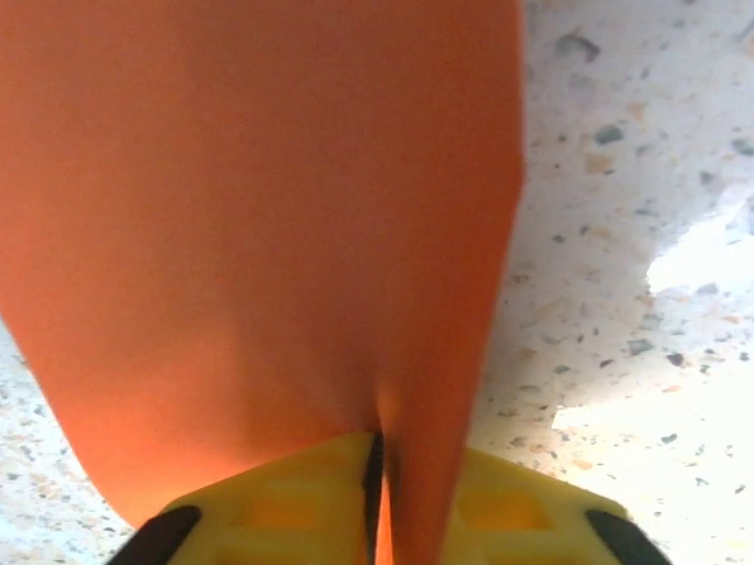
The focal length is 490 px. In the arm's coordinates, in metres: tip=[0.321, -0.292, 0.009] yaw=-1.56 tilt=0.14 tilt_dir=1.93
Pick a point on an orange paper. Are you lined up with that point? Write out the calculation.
Orange paper: at (261, 199)
Going straight down, the gripper lands at: (392, 454)
Error right in the picture ≈ -0.018 m
Error up in the picture ≈ 0.051 m
Picture right, in the arm's axes = (cos(yaw), sin(yaw)) = (cos(-1.56), sin(-1.56)) = (0.011, -1.000)
Picture up, in the arm's axes = (-sin(yaw), cos(yaw)) = (1.000, 0.011)
Move = error right · picture right + error up · picture up = -0.018 · (0.011, -1.000) + 0.051 · (1.000, 0.011) = (0.051, 0.019) m
Goal = tip + move = (0.321, -0.292) + (0.051, 0.019) = (0.372, -0.273) m
Length of the move = √(0.051² + 0.019²) = 0.054 m
Lined up (within 0.02 m)? 0.054 ≥ 0.02, so no
